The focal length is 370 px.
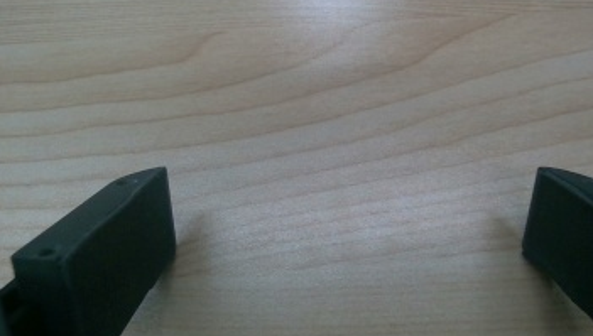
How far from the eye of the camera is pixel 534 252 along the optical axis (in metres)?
0.090

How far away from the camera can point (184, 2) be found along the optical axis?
0.468 ft

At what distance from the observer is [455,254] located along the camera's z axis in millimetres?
95

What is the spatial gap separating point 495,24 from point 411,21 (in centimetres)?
3.1

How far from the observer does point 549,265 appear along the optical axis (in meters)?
0.077

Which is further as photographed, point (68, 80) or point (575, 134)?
point (68, 80)

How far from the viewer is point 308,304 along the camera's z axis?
0.093m

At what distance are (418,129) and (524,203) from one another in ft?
0.120

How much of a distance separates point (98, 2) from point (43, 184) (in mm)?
78

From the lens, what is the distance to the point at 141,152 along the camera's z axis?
0.115m

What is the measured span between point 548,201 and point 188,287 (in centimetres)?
8.7

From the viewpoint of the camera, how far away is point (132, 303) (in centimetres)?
7.2

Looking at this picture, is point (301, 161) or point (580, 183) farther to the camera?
point (301, 161)

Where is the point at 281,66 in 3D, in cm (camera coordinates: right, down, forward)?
(-0.5, -3.5, 12.6)

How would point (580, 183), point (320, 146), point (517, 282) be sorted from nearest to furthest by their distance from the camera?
point (580, 183) → point (517, 282) → point (320, 146)

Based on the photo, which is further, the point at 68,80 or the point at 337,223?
the point at 68,80

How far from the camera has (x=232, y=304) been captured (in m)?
0.094

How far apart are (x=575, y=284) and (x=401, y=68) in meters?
0.080

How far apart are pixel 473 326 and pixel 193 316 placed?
0.069 metres

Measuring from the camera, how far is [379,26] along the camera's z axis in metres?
0.131

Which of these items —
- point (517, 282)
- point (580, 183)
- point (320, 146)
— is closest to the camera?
point (580, 183)

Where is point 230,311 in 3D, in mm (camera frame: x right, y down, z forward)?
(-16, 36, 93)

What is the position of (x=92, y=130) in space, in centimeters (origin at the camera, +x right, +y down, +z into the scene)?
(-6.4, -1.2, 11.9)
